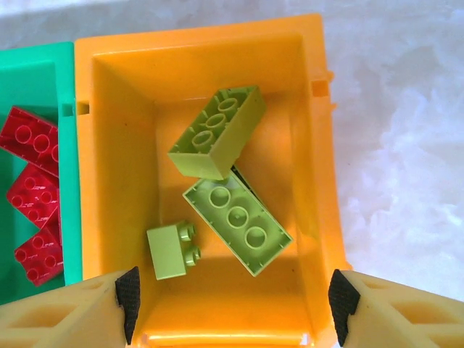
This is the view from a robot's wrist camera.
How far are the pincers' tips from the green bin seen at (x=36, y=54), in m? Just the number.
0.15
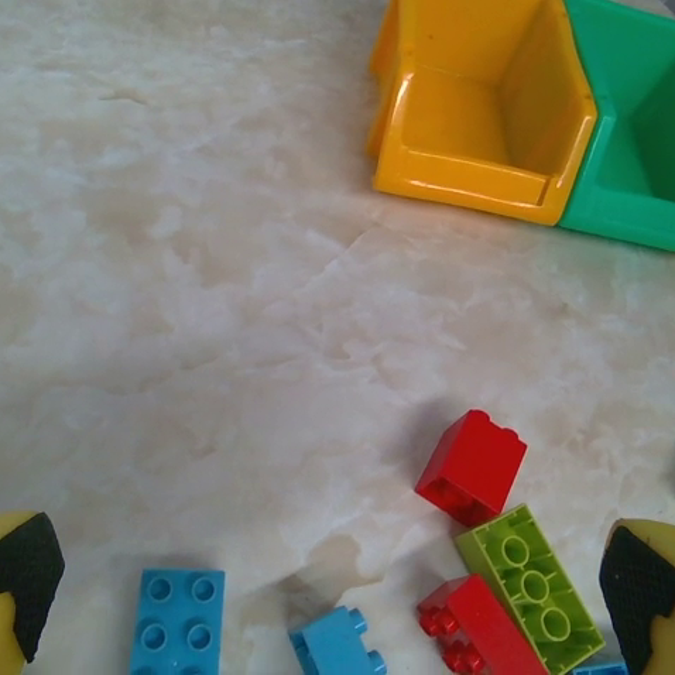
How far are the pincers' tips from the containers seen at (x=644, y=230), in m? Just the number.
0.35
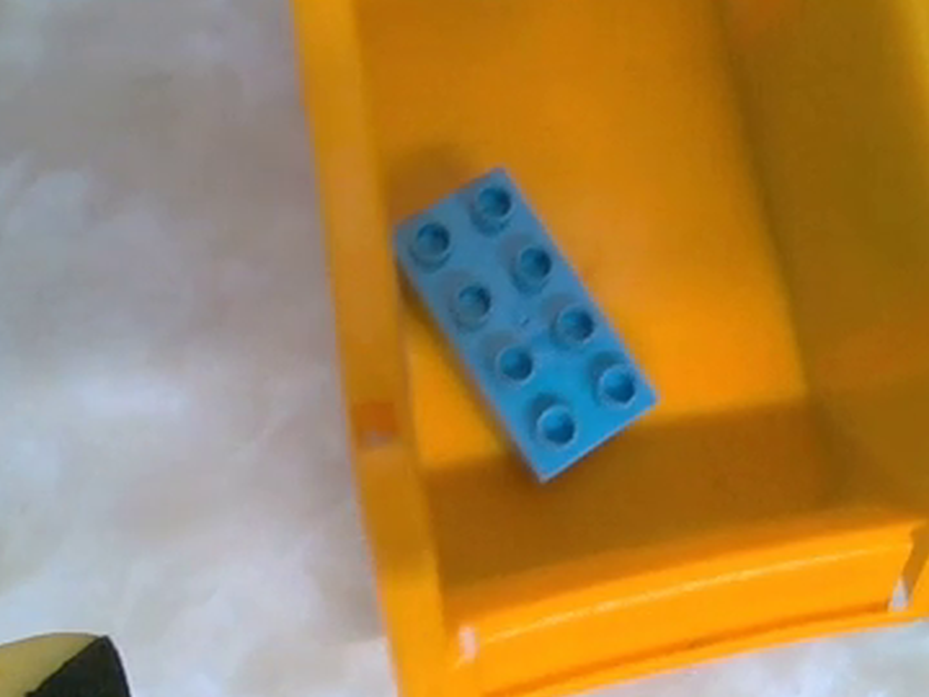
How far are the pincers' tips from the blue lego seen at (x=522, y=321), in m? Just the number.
0.13
